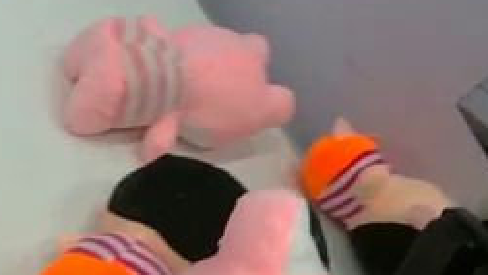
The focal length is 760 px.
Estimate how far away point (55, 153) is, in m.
0.59
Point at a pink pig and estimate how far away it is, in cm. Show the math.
Location: (192, 84)
Opposite edges: (70, 91), (265, 80)
Apparent span = √((265 − 70)² + (91 − 80)²) = 195 px
Physical span ≈ 16.9 cm
Depth = focal length × physical span ÷ apparent span = 760 × 16.9 ÷ 195 = 65.9 cm
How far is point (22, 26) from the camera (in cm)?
64.6
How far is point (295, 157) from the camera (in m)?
0.74
